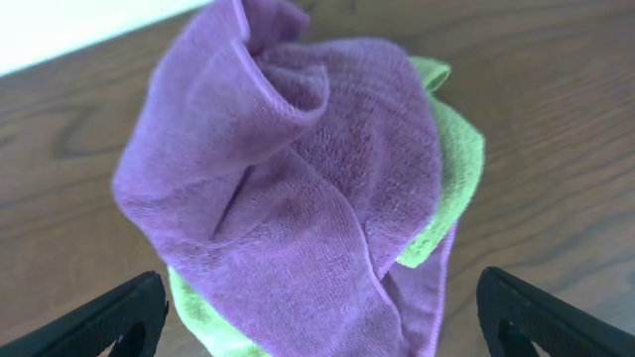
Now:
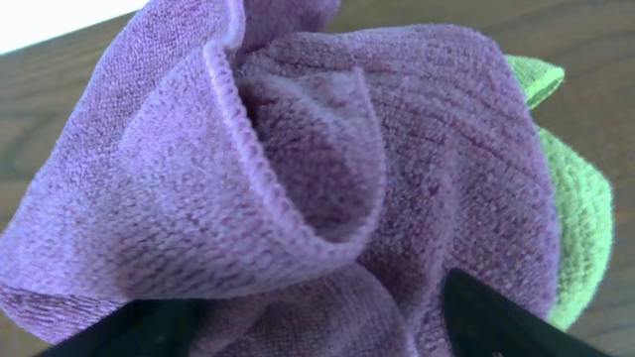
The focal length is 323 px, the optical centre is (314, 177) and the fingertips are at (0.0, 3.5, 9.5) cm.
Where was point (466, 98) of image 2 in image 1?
[386, 85]
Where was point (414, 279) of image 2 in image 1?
[358, 189]
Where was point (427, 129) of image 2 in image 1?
[363, 104]
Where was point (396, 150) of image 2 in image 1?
[346, 116]
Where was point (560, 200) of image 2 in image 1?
[447, 146]
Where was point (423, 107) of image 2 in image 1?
[360, 91]
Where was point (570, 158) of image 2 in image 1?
[454, 120]
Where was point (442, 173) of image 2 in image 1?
[371, 128]
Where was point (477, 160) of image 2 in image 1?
[392, 121]
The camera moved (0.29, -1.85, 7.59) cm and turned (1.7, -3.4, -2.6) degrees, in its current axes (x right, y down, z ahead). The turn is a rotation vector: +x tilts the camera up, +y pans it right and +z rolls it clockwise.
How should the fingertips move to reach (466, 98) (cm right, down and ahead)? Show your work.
In image 1: (386, 85)
Lens distortion: small
Without the rotation = (386, 85) rotated by (-1.7, 3.4, 2.6) degrees = (410, 98)
Parallax in x = 410 - 466 = -56 px
Pixels from centre = 410 - 314 = 96 px
Depth = (focal length × move right - pixels from centre × move ahead) / parallax = (323 × 0.29 - 96 × 7.59) / (-56) = (93.67 - 728.64) / (-56) = -634.97 / (-56) = 11.3 cm
Right of the camera = (x - centre x) × depth / focal length = (466 - 314) × 11.3 / 323 = 5.3 cm
Down from the camera = (y - centre y) × depth / focal length = (98 - 177) × 11.3 / 323 = -2.8 cm
Offset = (right, down, depth) - fingertips = (5.3, -2.8, 11.3) - (0.0, 3.5, 9.5) = (5.3, -6.3, 1.8) cm
If I closed now, would that point be between the fingertips? no
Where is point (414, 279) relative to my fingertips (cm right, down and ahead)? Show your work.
In image 1: (358, 189)
Lens distortion: small
Without the rotation = (358, 189) rotated by (-1.7, 3.4, 2.6) degrees = (377, 201)
Parallax in y = 201 - 279 = -78 px
Pixels from centre = 201 - 177 = 24 px
Depth = (focal length × move down - pixels from centre × move ahead) / parallax = (323 × (-1.85) - 24 × 7.59) / (-78) = (-597.55 - 182.16) / (-78) = -779.71 / (-78) = 10.0 cm
Right of the camera = (x - centre x) × depth / focal length = (414 - 314) × 10.0 / 323 = 3.1 cm
Down from the camera = (y - centre y) × depth / focal length = (279 - 177) × 10.0 / 323 = 3.2 cm
Offset = (right, down, depth) - fingertips = (3.1, 3.2, 10.0) - (0.0, 3.5, 9.5) = (3.1, -0.3, 0.5) cm
If I closed now, would that point be between the fingertips? maybe
